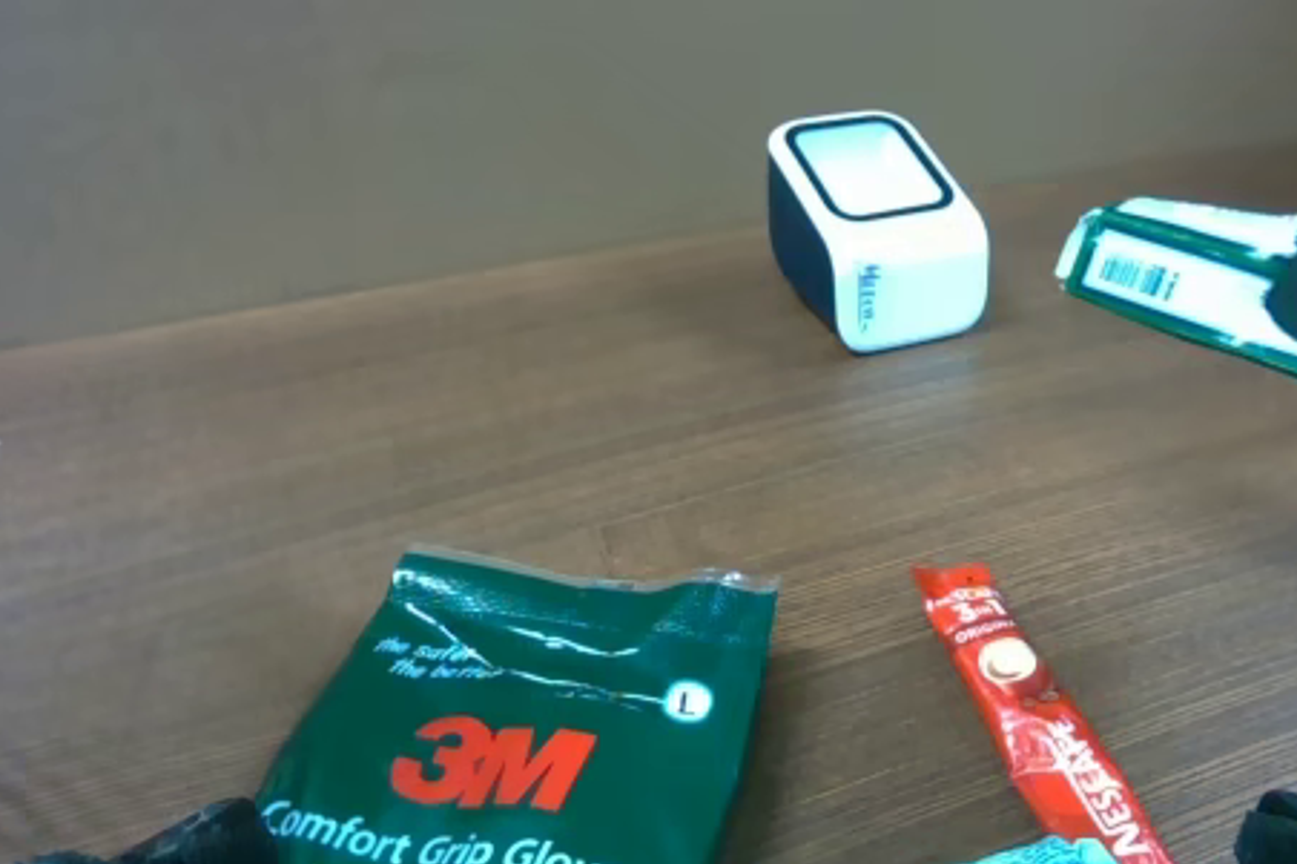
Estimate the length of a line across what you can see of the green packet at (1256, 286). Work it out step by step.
True span ≈ 4.2 cm
Edges: (1233, 355), (1281, 217)
Apparent span = √((1281 - 1233)² + (355 - 217)²) = 146 px
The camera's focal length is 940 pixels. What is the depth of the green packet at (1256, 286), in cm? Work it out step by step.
Depth = focal length × true span / apparent span = 940 × 4.2 / 146 = 27.0 cm
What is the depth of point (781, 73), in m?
0.576
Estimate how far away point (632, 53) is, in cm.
53.9
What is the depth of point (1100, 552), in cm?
36.1
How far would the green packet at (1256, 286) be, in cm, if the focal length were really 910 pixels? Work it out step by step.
Depth = focal length × true span / apparent span = 910 × 4.2 / 146 = 26.2 cm
